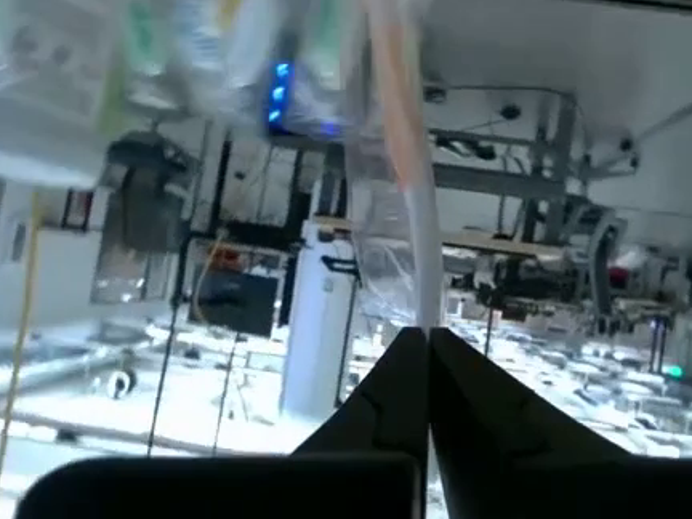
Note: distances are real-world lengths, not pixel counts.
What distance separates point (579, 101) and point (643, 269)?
3.539 metres

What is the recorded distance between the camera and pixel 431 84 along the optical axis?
2697 mm

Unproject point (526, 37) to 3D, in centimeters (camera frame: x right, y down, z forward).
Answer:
(73.8, -90.8, 206.6)

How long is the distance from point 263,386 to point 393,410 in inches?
171.44

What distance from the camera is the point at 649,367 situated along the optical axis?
208.61 inches

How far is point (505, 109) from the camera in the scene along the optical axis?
284.0 centimetres

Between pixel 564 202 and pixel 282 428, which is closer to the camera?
pixel 564 202

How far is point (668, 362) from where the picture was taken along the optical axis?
5239mm

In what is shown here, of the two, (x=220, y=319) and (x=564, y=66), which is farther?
(x=220, y=319)

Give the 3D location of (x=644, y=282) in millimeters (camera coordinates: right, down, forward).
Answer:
(3199, 248, 5355)

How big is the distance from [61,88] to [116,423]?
16.458 feet

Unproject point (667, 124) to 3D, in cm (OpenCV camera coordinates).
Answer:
(170.8, -72.0, 263.9)

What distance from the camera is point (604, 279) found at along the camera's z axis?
3.264 meters

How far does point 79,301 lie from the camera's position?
5.088 m

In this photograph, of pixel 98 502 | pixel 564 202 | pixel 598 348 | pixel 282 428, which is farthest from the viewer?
pixel 598 348

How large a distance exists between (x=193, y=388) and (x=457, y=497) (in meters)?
4.593

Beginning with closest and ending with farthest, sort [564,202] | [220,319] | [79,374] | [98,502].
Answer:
[98,502] < [564,202] < [220,319] < [79,374]

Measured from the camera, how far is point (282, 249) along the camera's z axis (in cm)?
323.3

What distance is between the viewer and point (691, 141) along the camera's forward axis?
2.786 meters

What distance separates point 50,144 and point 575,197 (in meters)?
3.304

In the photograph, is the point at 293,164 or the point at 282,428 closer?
the point at 293,164

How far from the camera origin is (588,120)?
9.133 ft

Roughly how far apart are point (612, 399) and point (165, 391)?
4471 millimetres
